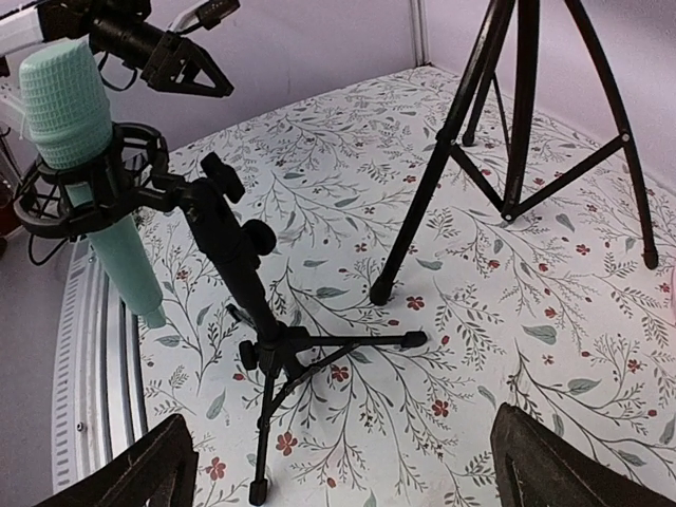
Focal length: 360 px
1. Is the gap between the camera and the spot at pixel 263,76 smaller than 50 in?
yes
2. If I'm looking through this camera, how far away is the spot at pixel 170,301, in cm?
about 37.7 cm
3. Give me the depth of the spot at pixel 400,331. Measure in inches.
about 12.1 in
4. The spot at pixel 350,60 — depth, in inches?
about 30.9 in
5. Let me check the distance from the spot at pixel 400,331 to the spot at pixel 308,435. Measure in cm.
about 11.9 cm
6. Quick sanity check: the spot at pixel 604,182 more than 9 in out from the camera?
yes
